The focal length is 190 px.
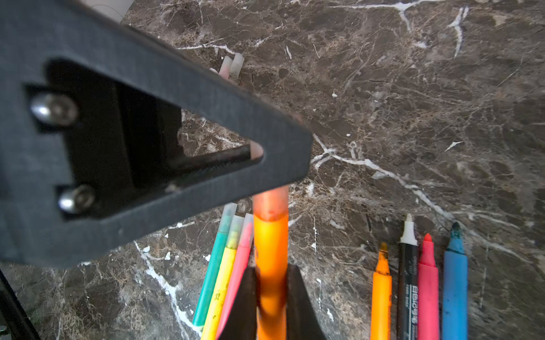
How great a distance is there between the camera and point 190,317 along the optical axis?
0.737ft

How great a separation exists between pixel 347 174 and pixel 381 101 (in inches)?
3.75

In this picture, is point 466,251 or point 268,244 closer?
point 268,244

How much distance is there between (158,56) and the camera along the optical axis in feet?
0.144

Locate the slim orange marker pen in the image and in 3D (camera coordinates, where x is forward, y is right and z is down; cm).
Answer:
(270,249), at (8.0, 0.0, 3.1)

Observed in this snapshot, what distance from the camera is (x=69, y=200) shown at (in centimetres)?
4.9

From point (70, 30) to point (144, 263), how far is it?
30.0 centimetres

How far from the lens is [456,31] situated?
0.228 meters

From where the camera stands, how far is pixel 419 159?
0.202 m

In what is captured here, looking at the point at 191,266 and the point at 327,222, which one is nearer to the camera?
the point at 327,222

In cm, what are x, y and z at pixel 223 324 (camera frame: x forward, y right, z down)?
(19.9, -5.0, 15.2)

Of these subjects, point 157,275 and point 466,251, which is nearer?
point 466,251

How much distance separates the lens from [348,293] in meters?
0.187

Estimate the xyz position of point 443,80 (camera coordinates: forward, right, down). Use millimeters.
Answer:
(217, 196, -95)

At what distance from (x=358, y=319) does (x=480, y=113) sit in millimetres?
231

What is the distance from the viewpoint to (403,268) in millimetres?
170

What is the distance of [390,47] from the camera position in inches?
9.74

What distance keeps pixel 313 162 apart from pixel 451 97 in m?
0.163
